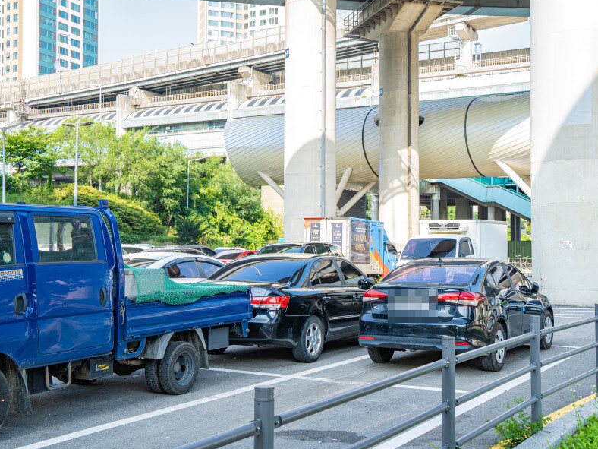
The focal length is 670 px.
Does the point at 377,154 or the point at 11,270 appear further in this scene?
the point at 377,154

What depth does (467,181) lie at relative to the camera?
60.0 m

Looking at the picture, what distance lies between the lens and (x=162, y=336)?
771 centimetres

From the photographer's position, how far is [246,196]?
63674 mm

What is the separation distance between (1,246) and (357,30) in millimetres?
38952

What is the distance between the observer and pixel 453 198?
71.2m

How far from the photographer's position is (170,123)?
7864 cm

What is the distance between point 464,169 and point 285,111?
60.5 feet

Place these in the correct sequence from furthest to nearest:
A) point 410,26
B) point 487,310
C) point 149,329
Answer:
point 410,26 → point 487,310 → point 149,329

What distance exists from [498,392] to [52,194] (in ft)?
166

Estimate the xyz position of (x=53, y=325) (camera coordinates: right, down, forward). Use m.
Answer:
(-2.32, 0.95, 6.44)

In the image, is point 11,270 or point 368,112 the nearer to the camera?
point 11,270

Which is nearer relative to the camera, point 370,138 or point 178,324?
point 178,324

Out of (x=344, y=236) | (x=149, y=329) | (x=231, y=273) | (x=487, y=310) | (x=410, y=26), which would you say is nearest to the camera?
(x=149, y=329)

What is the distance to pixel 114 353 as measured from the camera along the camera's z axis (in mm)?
7148

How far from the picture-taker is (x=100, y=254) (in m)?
7.03

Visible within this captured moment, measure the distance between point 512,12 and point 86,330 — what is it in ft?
134

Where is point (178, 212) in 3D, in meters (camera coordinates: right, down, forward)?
(-10.49, -1.07, 59.10)

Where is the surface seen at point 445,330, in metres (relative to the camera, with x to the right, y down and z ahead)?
(1.93, 1.39, 8.81)

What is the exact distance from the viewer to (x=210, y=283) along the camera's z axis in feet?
28.9

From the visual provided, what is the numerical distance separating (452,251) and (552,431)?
52.0 feet

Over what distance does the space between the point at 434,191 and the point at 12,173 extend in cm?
3779

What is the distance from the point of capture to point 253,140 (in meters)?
48.8
